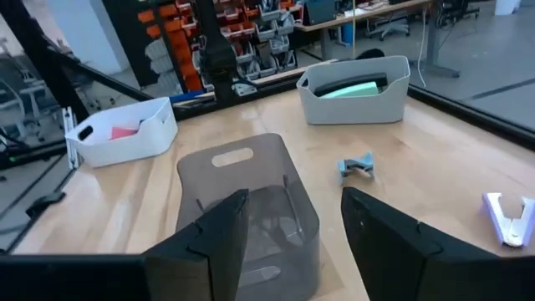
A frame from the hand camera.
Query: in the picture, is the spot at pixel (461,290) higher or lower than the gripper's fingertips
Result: lower
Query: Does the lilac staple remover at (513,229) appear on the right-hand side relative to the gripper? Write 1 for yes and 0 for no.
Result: 1
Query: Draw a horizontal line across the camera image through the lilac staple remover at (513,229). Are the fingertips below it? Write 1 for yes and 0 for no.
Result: 0
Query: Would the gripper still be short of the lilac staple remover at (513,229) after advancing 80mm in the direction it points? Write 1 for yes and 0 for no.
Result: 1
